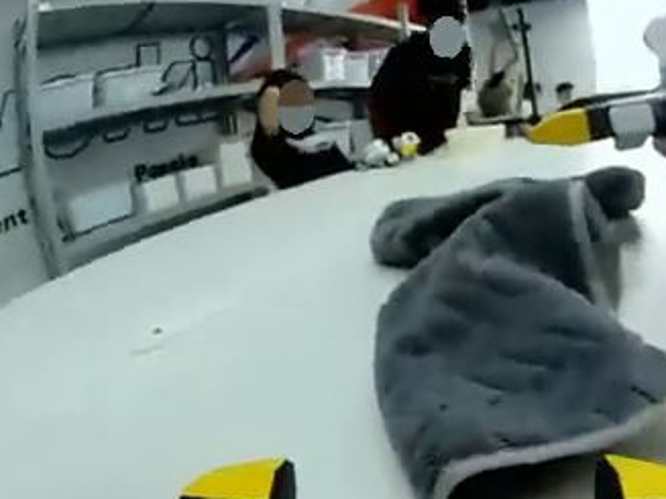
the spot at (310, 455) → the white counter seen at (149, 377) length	16.7 cm
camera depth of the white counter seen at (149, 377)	29.1 cm
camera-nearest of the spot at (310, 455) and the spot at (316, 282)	the spot at (310, 455)
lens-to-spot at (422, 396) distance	15.8 cm
